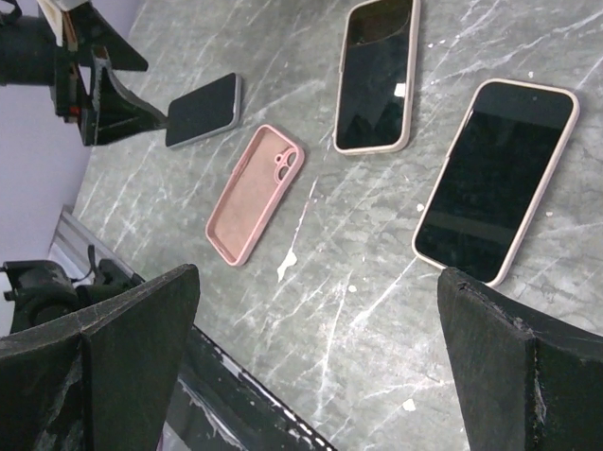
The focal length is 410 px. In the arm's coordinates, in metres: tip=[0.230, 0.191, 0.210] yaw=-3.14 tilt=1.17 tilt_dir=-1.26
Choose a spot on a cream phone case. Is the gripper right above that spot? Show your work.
Cream phone case: at (567, 133)
Where the gripper would land: (483, 290)
Offset right in the image ≈ 0.067 m
Offset up in the image ≈ 0.105 m
Image right, in the arm's axes = (cos(yaw), sin(yaw)) = (cos(-3.14), sin(-3.14)) = (-1.000, -0.002)
Image up, in the arm's axes = (-sin(yaw), cos(yaw)) = (0.002, -1.000)
Move = offset right · image right + offset up · image up = 0.067 · (-1.000, -0.002) + 0.105 · (0.002, -1.000) = (-0.067, -0.105) m
New position = tip + move = (0.230, 0.191) + (-0.067, -0.105) = (0.163, 0.086) m
Length of the move = √((-0.067)² + (-0.105)²) = 0.125 m
Lined up (within 0.02 m)? 0.125 ≥ 0.02, so no
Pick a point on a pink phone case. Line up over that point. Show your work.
Pink phone case: at (272, 160)
Where the gripper would land: (483, 290)
Offset right in the image ≈ -0.218 m
Offset up in the image ≈ 0.146 m
Image right, in the arm's axes = (cos(yaw), sin(yaw)) = (cos(-3.14), sin(-3.14)) = (-1.000, -0.002)
Image up, in the arm's axes = (-sin(yaw), cos(yaw)) = (0.002, -1.000)
Move = offset right · image right + offset up · image up = -0.218 · (-1.000, -0.002) + 0.146 · (0.002, -1.000) = (0.218, -0.146) m
New position = tip + move = (0.230, 0.191) + (0.218, -0.146) = (0.448, 0.045) m
Length of the move = √(0.218² + (-0.146)²) = 0.262 m
Lined up already (within 0.02 m)? 0.262 ≥ 0.02, so no
